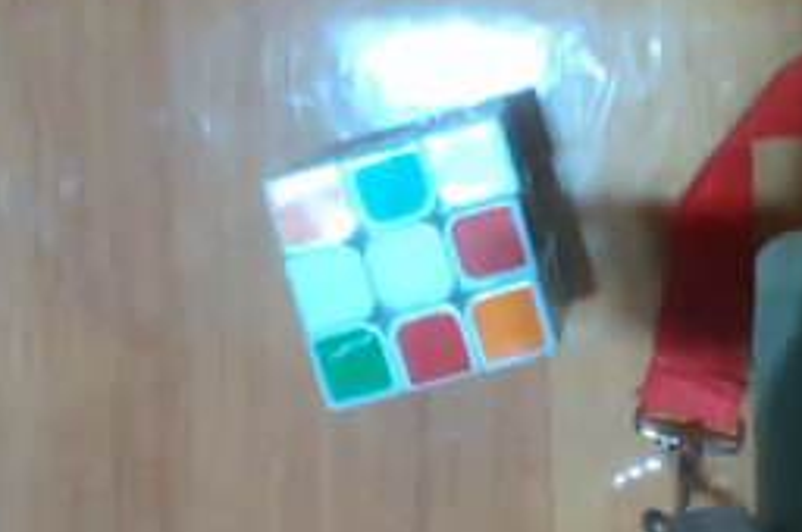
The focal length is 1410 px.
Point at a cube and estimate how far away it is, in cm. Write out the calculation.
Pixel: (415, 223)
Edges: (395, 132), (462, 376)
Apparent span = √((462 - 395)² + (376 - 132)²) = 253 px
Actual span ≈ 5.6 cm
Distance = focal length · actual span / apparent span = 1410 · 5.6 / 253 = 31.2 cm
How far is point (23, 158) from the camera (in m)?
0.370
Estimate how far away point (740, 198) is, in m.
0.360
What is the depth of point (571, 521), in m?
0.378
